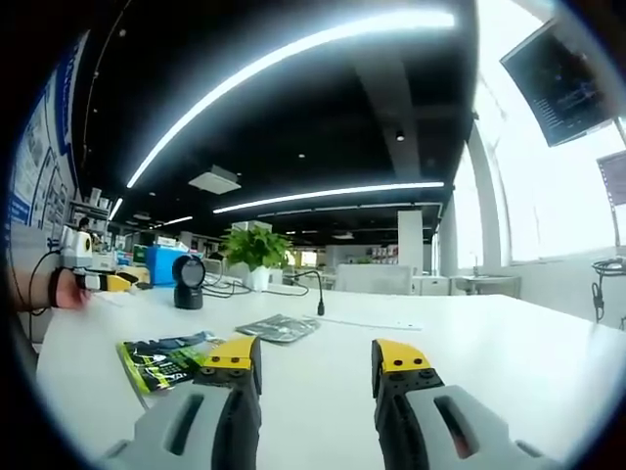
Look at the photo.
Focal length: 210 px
<question>Distance from the point at column 208, row 154 to the point at column 312, row 91, in cm? Round it.</question>
<answer>218cm.</answer>
<question>I need to know which is nearer the camera, the point at column 238, row 117 or the point at column 342, row 235.</question>
<answer>The point at column 238, row 117.</answer>
<question>distance camera the point at column 208, row 154
(in cm) Round it.</question>
<answer>300cm.</answer>
